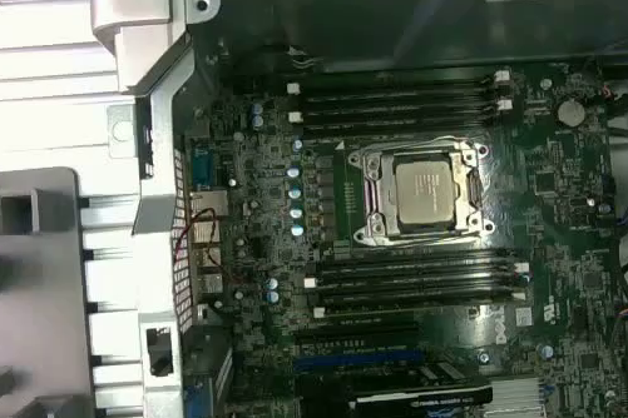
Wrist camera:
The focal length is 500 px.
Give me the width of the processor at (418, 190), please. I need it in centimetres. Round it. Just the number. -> 4
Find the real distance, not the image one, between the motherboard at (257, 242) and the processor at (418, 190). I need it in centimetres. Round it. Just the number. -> 12
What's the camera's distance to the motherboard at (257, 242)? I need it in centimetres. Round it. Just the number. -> 35
